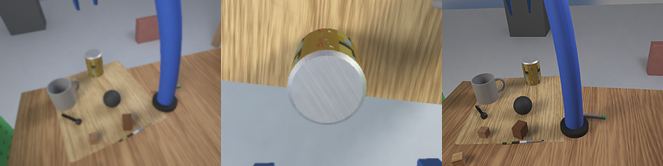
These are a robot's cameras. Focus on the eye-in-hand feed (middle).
The can at (326, 77) further away than the point at (279, 23)?
=> no
the camera and the point at (362, 14) more than 28 cm apart?
=> yes
is the point at (354, 94) nearer to camera compared to the point at (284, 108)
=> yes
Which one is deeper in the image, the point at (326, 84) or the point at (263, 20)?
=> point at (263, 20)
From where this photo was taken, how far away is the point at (251, 77)? (Unit: cm) Roughly is fine. Number only.
=> 46
Give an estimate of the distance between the point at (354, 94) and the point at (279, 23). (Unit: cm) Roughly is fine. Number only.
=> 14
